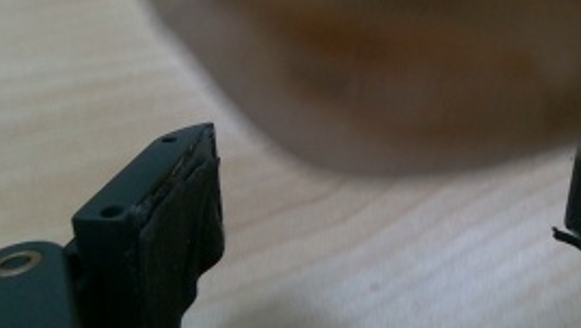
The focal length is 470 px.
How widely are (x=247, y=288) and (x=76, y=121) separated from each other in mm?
85

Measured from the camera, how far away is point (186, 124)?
164 mm

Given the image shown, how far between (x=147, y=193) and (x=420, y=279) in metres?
0.08

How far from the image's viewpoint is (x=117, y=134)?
16.1 cm

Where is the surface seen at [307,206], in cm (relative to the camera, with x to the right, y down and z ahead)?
(0.6, 1.3, 14.2)

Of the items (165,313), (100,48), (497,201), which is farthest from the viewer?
(100,48)

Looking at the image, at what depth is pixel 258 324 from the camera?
0.396 ft

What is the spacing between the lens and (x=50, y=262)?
6.6 cm

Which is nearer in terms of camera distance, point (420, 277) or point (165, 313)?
point (165, 313)

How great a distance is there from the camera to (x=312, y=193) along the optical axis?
0.14 metres

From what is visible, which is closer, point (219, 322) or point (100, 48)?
point (219, 322)

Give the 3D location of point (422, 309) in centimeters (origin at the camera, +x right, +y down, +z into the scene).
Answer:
(3.5, 3.8, 12.1)

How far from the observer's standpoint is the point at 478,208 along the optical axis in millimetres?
140

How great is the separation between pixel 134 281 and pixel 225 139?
9.4 cm

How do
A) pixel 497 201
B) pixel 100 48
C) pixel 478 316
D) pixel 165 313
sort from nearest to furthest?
pixel 165 313
pixel 478 316
pixel 497 201
pixel 100 48

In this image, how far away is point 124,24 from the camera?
19.9 cm

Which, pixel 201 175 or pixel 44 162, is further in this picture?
pixel 44 162

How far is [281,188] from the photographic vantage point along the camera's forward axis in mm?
146

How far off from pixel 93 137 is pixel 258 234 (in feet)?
0.22

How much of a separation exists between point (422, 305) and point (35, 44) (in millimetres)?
171

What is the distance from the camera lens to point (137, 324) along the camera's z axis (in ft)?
0.23

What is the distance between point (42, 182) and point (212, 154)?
79mm

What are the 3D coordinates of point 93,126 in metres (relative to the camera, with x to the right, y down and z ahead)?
(-0.064, -0.013, 0.164)
